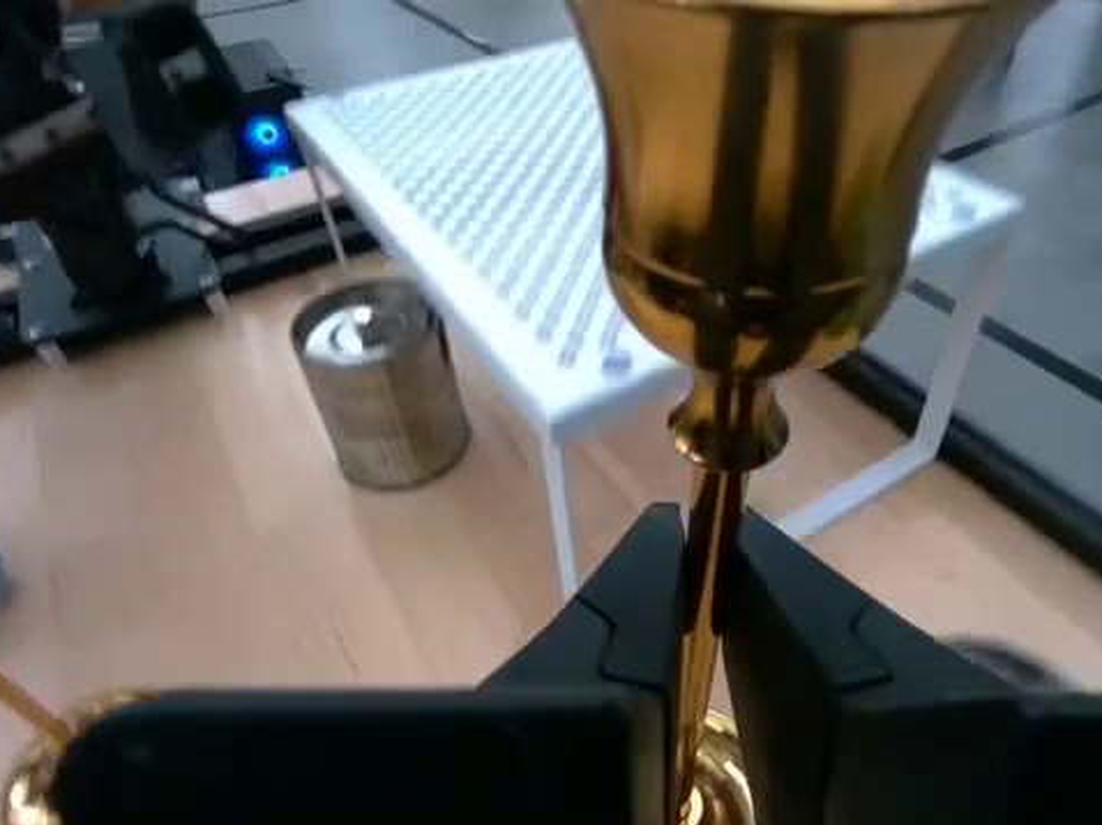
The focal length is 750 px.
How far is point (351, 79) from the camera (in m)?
3.38
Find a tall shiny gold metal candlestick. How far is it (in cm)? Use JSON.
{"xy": [780, 100], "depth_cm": 6.1}
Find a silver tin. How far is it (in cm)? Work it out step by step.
Position in the image: (370, 342)
Edges: (351, 283), (417, 482)
Span in pixels = √((417 - 351)² + (482 - 283)²) = 210 px
True span ≈ 11.0 cm
Distance from the camera = focal length · true span / span in pixels = 750 · 11.0 / 210 = 39.3 cm
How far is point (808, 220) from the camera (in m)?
0.07
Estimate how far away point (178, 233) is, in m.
0.56
